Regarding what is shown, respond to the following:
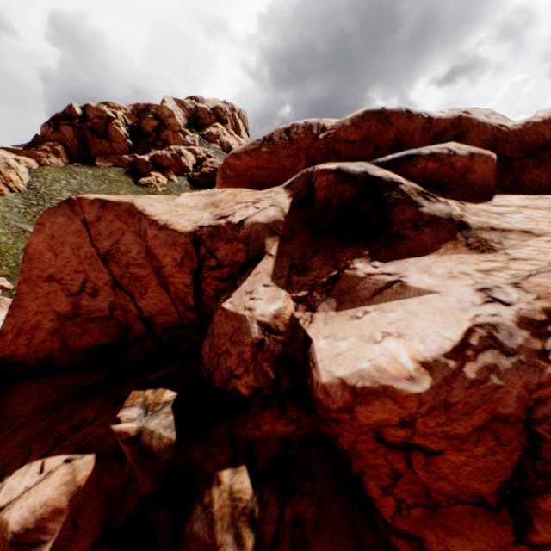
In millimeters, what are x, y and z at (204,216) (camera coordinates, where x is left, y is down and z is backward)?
(4496, -3733, -17438)

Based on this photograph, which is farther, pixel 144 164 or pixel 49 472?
pixel 144 164

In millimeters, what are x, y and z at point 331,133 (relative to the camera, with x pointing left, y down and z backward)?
(-4264, -10876, -21156)

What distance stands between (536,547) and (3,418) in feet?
71.4

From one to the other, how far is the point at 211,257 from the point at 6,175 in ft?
149

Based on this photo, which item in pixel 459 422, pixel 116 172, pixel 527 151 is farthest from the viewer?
pixel 116 172

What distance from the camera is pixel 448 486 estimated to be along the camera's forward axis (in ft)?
25.6

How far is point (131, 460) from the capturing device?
10.6 meters

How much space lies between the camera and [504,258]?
10.9 metres

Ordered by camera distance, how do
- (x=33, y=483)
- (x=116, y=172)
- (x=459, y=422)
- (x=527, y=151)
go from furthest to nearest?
(x=116, y=172) → (x=527, y=151) → (x=33, y=483) → (x=459, y=422)

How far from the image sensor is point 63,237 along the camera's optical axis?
18.2 m

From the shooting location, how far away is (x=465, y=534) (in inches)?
294

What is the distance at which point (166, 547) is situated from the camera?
8898mm

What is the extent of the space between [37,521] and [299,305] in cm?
1265

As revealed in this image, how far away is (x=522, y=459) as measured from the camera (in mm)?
6969

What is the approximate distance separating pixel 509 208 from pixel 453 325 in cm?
961

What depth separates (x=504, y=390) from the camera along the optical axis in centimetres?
711

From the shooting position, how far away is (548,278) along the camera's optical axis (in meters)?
9.02

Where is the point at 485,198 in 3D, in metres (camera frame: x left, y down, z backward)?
(-11.63, -4.26, -15.23)

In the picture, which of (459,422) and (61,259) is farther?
(61,259)

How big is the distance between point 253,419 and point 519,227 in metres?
13.9

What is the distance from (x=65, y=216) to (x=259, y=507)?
20.0 meters

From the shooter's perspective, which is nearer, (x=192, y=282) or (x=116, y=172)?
(x=192, y=282)
